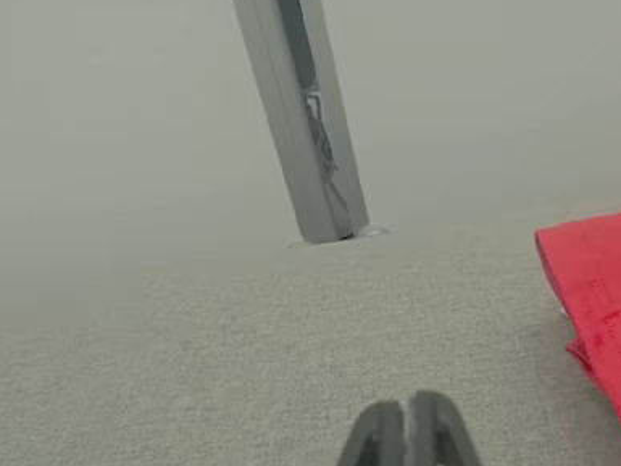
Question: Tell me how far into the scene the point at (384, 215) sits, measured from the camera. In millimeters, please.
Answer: Estimated at 799 mm.

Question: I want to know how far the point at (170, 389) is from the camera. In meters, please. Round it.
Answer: The depth is 0.37 m.

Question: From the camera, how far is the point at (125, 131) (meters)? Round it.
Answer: Roughly 0.79 m.

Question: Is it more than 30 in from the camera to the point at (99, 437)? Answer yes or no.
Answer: no

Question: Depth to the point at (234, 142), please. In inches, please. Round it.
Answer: It's 31 in away.

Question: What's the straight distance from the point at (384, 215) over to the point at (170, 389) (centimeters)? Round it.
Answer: Somewhere around 46 cm.

